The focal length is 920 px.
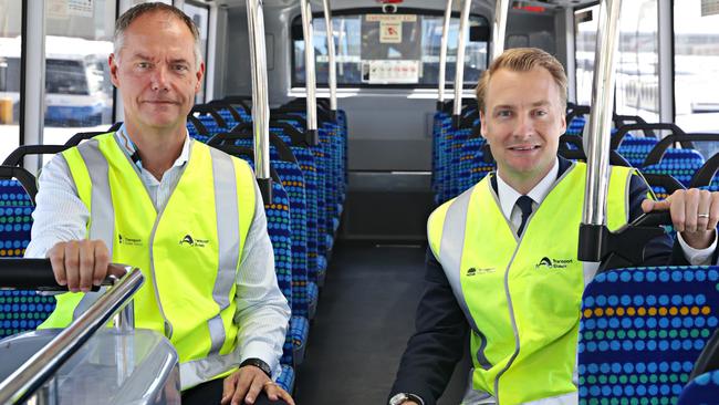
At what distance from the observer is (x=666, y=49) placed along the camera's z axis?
6.75 metres

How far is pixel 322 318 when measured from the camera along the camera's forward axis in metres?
5.62

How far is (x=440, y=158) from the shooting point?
7.36 metres

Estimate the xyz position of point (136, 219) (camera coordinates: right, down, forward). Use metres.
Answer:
(-0.53, 0.04, 2.21)

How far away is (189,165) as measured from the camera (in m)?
2.30

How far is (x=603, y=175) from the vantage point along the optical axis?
6.32ft

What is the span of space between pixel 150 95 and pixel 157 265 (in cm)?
40

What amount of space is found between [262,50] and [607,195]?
1368mm

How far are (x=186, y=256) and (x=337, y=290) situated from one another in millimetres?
4222

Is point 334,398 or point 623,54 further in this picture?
point 623,54

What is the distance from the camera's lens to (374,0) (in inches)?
387

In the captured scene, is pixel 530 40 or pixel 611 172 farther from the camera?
pixel 530 40

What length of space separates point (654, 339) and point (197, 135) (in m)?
4.02

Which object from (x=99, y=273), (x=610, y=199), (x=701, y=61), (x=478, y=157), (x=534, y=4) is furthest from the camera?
(x=534, y=4)

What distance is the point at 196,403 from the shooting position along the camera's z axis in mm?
2201

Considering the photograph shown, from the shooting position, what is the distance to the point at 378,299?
20.1 feet

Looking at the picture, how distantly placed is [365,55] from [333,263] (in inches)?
139

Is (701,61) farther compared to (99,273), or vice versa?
(701,61)

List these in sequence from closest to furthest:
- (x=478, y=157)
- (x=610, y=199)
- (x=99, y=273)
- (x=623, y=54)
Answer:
(x=99, y=273) < (x=610, y=199) < (x=478, y=157) < (x=623, y=54)

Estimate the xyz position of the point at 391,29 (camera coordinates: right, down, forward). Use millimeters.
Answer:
(350, -1919, 10211)

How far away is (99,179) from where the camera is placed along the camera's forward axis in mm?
2232

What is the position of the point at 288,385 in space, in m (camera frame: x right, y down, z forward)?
(-0.21, 0.54, 2.69)

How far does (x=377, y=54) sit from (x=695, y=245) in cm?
862
